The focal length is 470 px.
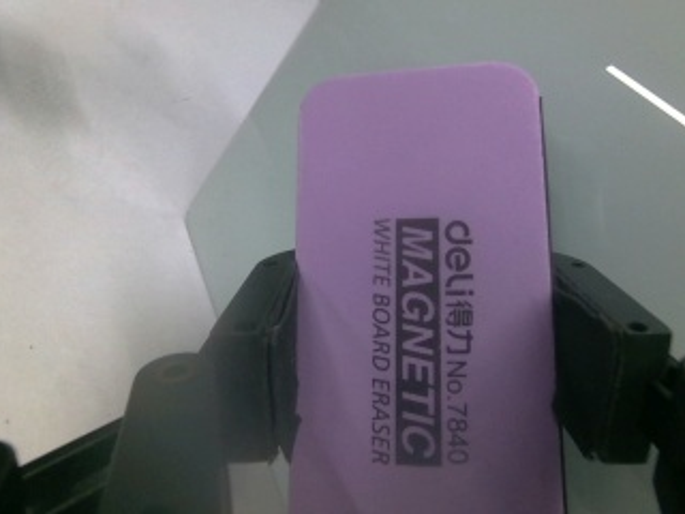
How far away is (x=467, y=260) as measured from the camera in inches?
3.07

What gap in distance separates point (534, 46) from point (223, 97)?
0.234 m

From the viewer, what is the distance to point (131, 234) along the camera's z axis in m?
0.216

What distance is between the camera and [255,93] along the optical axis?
12.73 inches

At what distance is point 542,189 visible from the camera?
3.07 inches

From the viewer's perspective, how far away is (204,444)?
5.3 centimetres

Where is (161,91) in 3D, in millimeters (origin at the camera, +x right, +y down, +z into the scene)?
(-111, -103, 295)

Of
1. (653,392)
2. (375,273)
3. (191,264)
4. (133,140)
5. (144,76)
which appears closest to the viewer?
(653,392)

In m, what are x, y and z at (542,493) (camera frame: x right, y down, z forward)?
(0.030, 0.036, 0.068)

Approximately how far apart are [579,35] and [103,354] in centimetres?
18.4

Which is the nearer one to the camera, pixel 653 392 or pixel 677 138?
pixel 653 392

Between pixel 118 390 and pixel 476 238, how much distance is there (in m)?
0.145

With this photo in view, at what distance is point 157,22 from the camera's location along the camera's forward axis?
0.348 meters

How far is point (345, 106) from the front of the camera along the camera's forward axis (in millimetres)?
91

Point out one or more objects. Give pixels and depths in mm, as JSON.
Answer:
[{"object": "eraser", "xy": [427, 290], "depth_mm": 79}]

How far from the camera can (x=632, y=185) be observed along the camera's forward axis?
0.330ft

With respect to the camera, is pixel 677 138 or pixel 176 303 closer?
pixel 677 138
